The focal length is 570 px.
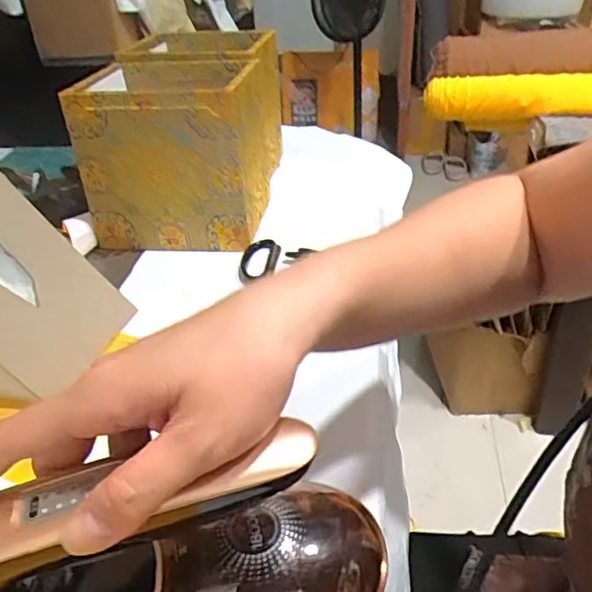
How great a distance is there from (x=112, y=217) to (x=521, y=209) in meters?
0.465

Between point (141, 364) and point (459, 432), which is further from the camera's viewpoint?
point (459, 432)

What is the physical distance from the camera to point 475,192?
374 mm

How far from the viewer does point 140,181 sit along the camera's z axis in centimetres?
62.8

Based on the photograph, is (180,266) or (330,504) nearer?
(330,504)

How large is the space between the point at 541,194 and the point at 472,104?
0.697 meters

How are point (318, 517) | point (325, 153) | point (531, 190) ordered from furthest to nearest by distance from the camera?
point (325, 153)
point (531, 190)
point (318, 517)

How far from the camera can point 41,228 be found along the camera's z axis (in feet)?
1.727

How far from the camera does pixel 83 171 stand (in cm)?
62.7

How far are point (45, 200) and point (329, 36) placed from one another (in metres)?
2.265

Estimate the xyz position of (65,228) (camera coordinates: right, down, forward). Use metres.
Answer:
(-0.268, -0.078, 0.665)

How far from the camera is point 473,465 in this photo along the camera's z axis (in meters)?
1.322

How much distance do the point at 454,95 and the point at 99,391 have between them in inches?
36.03

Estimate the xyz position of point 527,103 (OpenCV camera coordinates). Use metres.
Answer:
(0.388, -0.322, 0.957)

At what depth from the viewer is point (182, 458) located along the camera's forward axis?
7.97 inches

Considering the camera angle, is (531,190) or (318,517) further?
(531,190)

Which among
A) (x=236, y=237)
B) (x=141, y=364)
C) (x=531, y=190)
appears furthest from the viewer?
(x=236, y=237)

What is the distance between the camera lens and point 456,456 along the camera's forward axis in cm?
133.9

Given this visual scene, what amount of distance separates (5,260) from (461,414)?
1.164 meters

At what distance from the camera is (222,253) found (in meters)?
0.662

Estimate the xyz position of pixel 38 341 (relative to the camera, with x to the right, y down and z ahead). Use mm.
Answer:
(-216, 38, 478)

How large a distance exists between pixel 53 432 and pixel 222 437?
6.4cm

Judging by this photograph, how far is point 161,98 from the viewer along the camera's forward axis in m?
0.573
